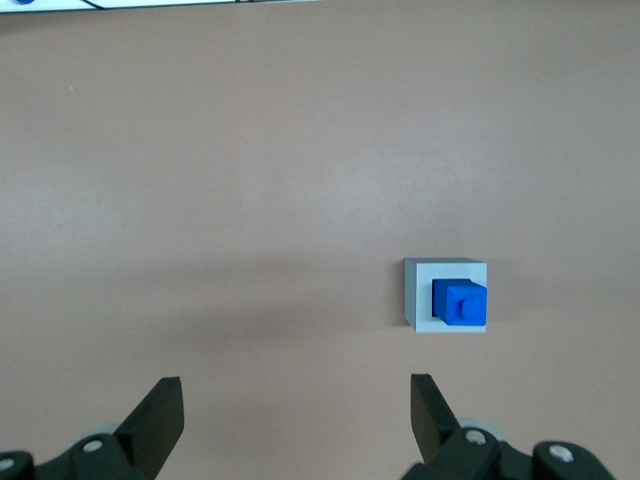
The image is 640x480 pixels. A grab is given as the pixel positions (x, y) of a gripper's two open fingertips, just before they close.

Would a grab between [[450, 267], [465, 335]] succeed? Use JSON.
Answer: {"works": true}

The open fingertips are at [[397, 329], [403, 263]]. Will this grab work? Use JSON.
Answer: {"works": false, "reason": "misses"}

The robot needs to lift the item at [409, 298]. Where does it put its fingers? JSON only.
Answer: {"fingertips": [[450, 336], [490, 276]]}

